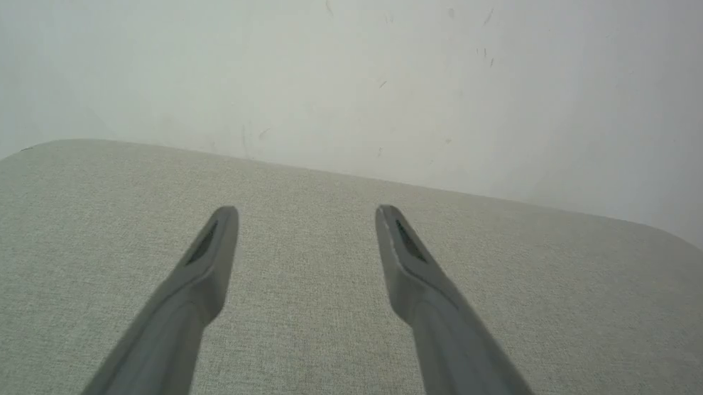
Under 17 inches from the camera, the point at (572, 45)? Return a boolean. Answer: false
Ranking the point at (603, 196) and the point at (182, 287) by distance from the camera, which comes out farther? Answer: the point at (603, 196)
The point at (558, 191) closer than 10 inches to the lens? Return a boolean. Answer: false
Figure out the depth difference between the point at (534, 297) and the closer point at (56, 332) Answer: 5.3 inches
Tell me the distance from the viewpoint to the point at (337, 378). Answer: 9.4 inches
